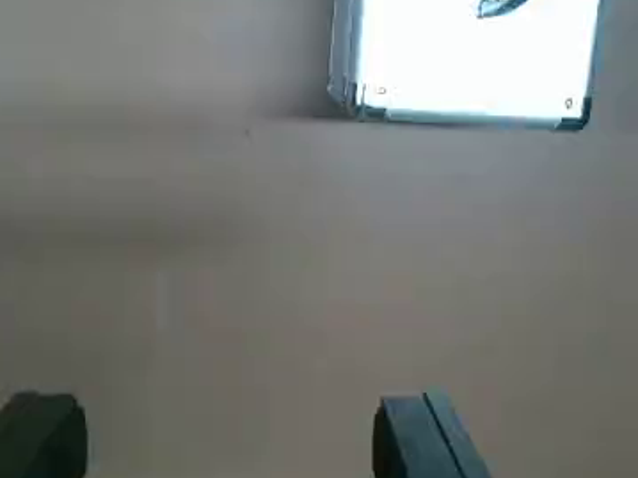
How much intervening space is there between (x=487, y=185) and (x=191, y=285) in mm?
278

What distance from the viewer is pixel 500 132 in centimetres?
60.6

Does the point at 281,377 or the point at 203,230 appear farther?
the point at 281,377

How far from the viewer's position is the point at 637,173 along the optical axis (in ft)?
2.06

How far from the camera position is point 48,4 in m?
0.54

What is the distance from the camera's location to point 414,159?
0.60 m

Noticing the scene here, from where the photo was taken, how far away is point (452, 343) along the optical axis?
654 mm

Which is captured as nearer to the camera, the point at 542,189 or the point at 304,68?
the point at 304,68

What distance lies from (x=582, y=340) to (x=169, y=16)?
18.72 inches

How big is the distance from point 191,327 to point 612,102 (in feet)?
1.39

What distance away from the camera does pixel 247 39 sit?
0.56 m

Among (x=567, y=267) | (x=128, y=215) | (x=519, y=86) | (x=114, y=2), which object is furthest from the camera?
(x=567, y=267)

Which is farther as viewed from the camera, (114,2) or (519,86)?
(114,2)

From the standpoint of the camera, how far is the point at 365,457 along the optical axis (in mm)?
676

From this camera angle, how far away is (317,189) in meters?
0.60

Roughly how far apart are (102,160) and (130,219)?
57 millimetres

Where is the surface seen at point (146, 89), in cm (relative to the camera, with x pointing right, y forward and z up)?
(-14.6, 56.7, 12.6)

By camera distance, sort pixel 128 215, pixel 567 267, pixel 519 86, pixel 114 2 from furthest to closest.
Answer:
pixel 567 267, pixel 128 215, pixel 114 2, pixel 519 86

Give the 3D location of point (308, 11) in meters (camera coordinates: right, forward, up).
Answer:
(-0.009, 0.563, 0.190)

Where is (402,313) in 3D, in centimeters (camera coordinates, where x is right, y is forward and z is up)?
(7.5, 64.1, -6.7)

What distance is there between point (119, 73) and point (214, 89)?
0.08 metres

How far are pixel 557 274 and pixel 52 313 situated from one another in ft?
1.51

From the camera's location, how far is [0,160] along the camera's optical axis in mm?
571
